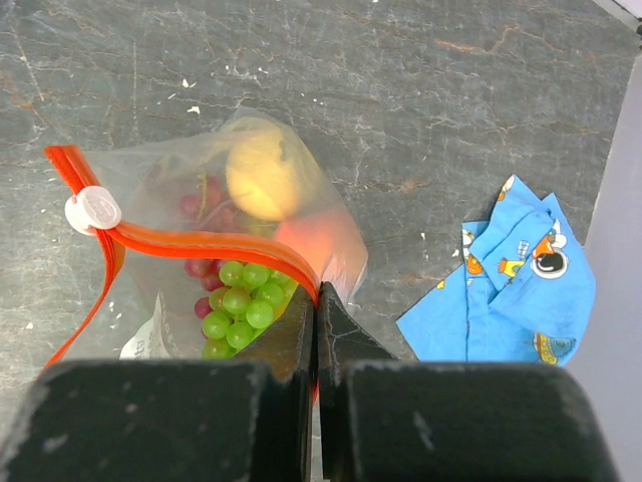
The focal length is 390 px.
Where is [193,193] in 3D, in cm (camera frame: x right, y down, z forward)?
(-11.5, -4.4, 35.3)

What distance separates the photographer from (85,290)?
0.34 metres

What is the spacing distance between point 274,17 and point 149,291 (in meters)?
0.29

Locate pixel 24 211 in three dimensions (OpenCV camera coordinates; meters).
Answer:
(-0.245, -0.026, 0.321)

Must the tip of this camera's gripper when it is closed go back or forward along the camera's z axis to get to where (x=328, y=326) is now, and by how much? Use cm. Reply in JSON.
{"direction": "back", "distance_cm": 5.0}

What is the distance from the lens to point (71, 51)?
1.085 ft

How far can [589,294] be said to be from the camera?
43.9 centimetres

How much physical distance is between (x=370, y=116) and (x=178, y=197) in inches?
8.37

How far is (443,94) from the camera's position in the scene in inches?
17.35

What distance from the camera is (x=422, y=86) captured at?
433mm

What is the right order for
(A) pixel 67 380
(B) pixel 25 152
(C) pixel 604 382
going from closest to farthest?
(A) pixel 67 380 < (B) pixel 25 152 < (C) pixel 604 382

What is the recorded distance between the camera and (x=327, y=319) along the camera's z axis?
0.10 meters

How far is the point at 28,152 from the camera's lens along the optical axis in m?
0.32

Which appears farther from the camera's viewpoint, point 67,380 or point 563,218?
point 563,218

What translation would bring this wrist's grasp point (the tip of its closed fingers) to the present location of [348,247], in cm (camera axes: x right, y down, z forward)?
(3.0, -1.1, 25.4)

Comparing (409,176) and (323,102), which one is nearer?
(323,102)

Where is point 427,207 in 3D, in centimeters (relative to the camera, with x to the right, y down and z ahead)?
(11.9, -3.9, 43.5)

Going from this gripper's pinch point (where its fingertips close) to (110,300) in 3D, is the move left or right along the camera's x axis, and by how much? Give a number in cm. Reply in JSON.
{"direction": "left", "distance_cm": 18.0}

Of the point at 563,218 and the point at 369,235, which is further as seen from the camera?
the point at 563,218

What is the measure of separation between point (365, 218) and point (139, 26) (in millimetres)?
276

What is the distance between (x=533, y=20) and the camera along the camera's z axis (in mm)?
479

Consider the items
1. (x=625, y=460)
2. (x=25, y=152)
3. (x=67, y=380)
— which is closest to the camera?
(x=67, y=380)

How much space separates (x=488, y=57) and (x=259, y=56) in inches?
10.72

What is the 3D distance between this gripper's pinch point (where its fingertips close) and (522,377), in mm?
118

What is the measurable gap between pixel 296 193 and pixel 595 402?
0.43m

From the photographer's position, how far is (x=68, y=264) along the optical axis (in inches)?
13.03

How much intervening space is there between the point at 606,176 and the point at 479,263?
0.24 meters
